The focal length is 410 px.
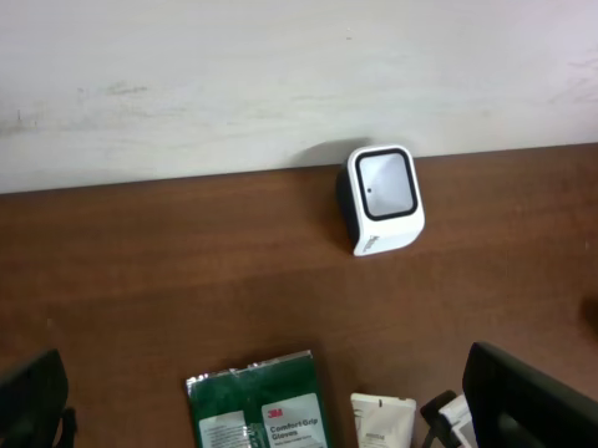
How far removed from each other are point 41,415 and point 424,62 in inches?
17.75

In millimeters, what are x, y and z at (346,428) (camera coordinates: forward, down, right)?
(457, 231, 53)

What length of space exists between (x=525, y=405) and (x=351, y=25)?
358 millimetres

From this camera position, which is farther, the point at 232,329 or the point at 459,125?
the point at 459,125

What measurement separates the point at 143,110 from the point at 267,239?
22.0 cm

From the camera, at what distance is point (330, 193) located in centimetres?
57.8

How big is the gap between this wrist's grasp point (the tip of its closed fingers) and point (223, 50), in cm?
33.1

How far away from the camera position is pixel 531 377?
0.252 ft

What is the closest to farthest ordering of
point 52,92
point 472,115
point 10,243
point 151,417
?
point 52,92 < point 151,417 < point 10,243 < point 472,115

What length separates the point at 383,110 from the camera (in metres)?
0.499

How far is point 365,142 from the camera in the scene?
0.564m

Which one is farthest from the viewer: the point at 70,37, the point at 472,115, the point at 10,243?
the point at 472,115

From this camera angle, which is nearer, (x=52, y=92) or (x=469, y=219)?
(x=52, y=92)

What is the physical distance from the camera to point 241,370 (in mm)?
449

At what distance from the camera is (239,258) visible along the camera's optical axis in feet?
1.686

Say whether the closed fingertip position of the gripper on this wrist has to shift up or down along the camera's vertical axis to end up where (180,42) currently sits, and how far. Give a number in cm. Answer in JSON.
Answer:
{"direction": "up", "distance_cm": 19.0}

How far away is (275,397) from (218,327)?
0.338 feet

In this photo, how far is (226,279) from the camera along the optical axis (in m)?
0.500

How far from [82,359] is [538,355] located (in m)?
0.560

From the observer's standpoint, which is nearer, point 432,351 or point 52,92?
point 52,92

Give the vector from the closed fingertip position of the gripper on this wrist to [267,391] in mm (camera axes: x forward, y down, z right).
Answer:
(345, 149, -27)

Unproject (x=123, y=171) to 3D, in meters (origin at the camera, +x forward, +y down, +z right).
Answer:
(0.502, -0.068, -0.224)

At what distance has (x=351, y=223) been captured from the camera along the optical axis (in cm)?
51.9

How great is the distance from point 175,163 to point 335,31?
10.19 inches

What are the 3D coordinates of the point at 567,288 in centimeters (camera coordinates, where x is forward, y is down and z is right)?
(59.1, 9.0, 37.5)

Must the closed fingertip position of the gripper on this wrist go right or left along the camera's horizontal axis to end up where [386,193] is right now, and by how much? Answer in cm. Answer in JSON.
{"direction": "right", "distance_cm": 11.5}

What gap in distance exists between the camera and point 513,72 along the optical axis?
48.2 centimetres
